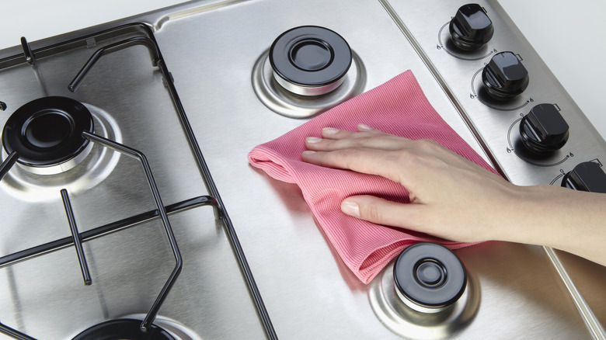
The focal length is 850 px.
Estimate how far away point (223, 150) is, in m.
0.721
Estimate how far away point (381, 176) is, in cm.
68.9
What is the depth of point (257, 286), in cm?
65.9
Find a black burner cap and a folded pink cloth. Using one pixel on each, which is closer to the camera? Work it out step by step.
Black burner cap: pixel (310, 56), depth ≈ 75.5 cm
Folded pink cloth: pixel (339, 185), depth ≈ 67.8 cm
Comparison: 67.8 < 75.5
Closer to the camera: folded pink cloth
